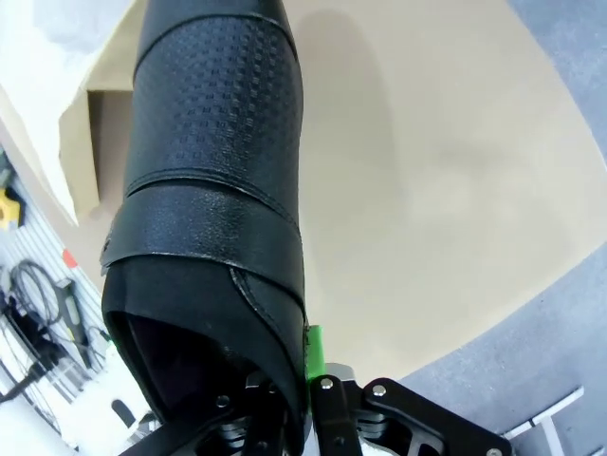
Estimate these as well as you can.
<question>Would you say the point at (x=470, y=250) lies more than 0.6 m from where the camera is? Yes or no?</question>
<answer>no</answer>
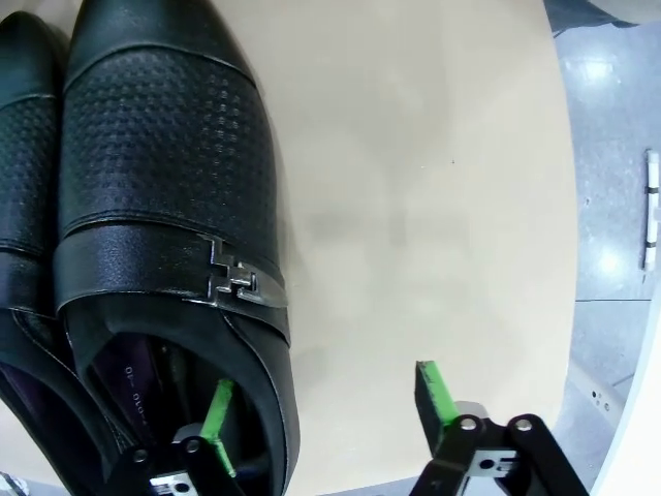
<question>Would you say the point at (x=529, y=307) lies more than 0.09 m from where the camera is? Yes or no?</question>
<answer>yes</answer>
